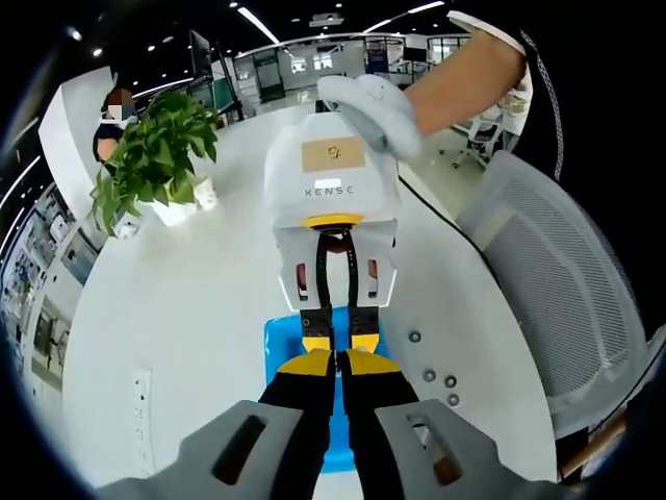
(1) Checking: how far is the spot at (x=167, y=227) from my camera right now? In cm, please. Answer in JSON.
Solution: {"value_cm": 48.1}
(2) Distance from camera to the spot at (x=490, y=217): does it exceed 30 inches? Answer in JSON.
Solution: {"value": false}
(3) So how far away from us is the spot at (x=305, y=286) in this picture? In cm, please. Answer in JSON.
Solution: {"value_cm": 15.4}
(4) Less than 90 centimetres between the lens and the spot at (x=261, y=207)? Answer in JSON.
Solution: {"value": true}
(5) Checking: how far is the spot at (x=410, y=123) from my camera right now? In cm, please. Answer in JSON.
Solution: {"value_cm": 8.1}
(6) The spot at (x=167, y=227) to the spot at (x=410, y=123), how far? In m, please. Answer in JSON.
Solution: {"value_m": 0.649}
